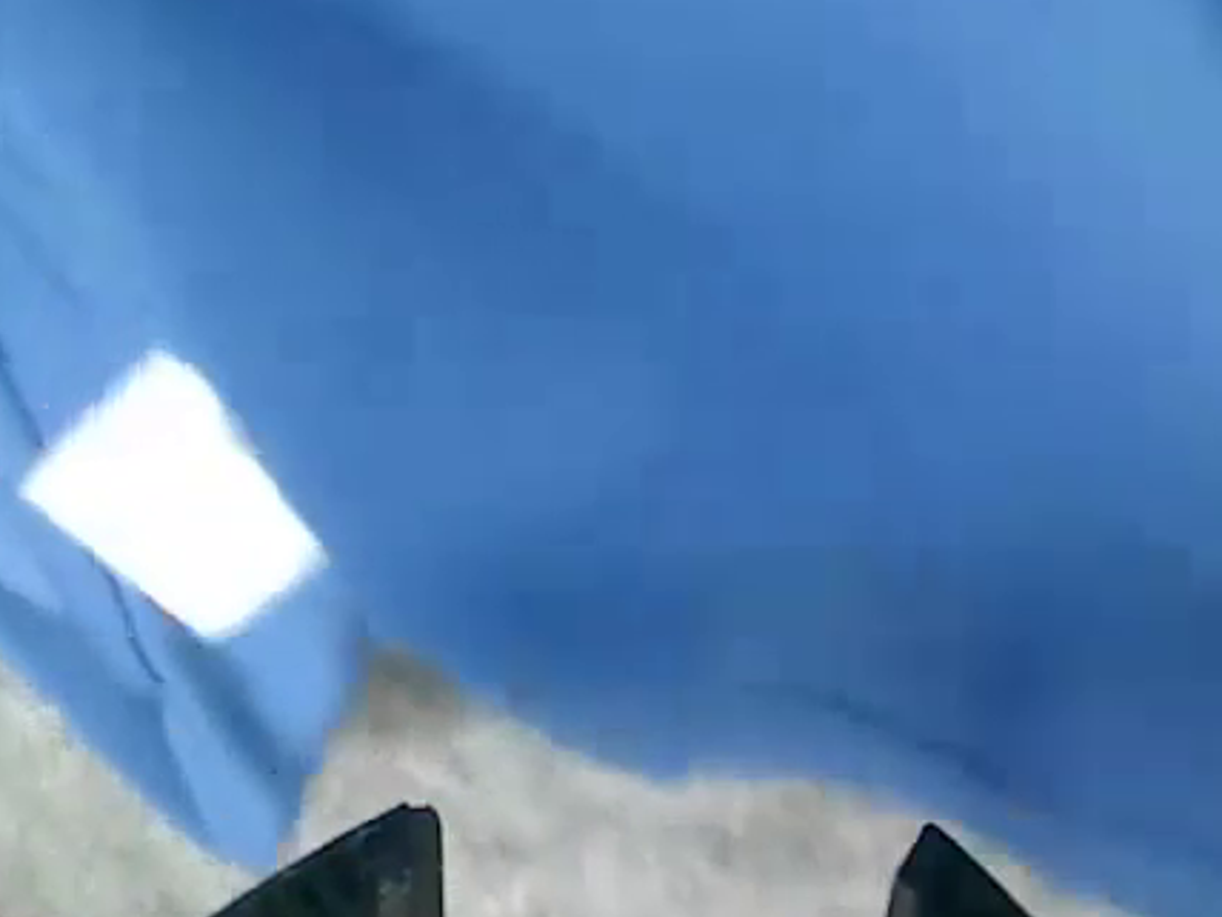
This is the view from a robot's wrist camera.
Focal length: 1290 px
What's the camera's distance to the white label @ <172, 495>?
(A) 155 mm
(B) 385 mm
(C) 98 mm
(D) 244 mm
(A)
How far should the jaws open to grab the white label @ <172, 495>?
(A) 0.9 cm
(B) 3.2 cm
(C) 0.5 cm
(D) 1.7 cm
(B)
